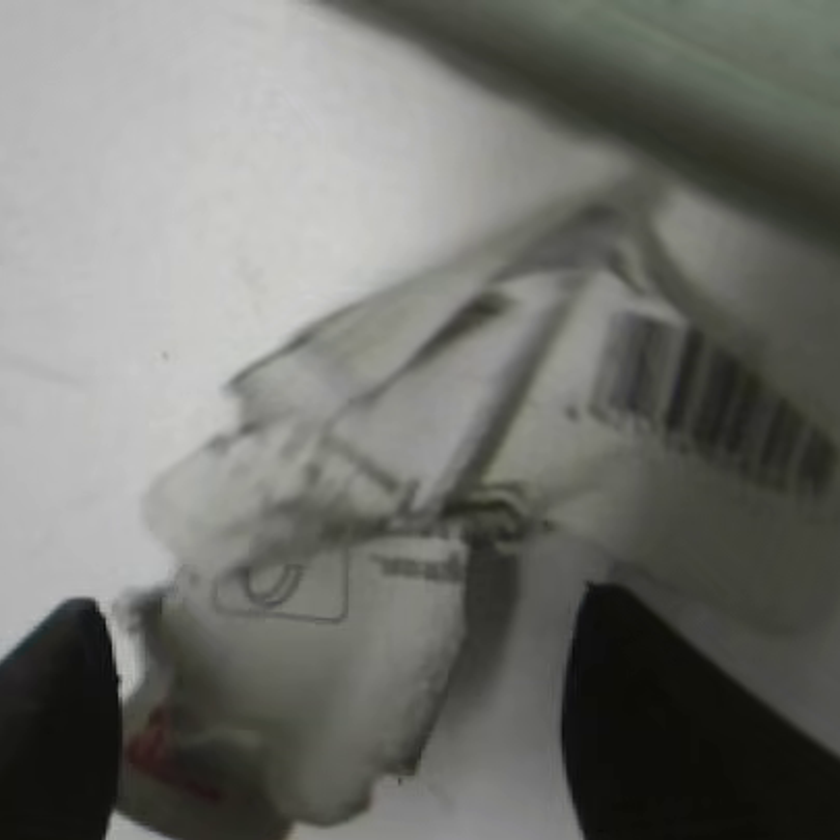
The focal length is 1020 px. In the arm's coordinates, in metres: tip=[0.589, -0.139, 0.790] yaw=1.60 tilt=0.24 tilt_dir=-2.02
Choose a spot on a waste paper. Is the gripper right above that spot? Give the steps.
Waste paper: at (349, 561)
Going straight down, the gripper lands at: (355, 641)
Gap right in the image ≈ -0.001 m
Gap up in the image ≈ 0.011 m
Image right, in the arm's axes = (cos(yaw), sin(yaw)) = (cos(1.60), sin(1.60)) = (-0.029, 1.000)
Image up, in the arm's axes = (-sin(yaw), cos(yaw)) = (-1.000, -0.029)
Move = gap right * image right + gap up * image up = -0.001 * (-0.029, 1.000) + 0.011 * (-1.000, -0.029) = (-0.011, -0.001) m
Goal = tip + move = (0.589, -0.139) + (-0.011, -0.001) = (0.578, -0.140) m
Length of the move = sqrt((-0.011)^2 + (-0.001)^2) = 0.011 m
Lined up (within 0.02 m)? 0.011 < 0.02, so yes
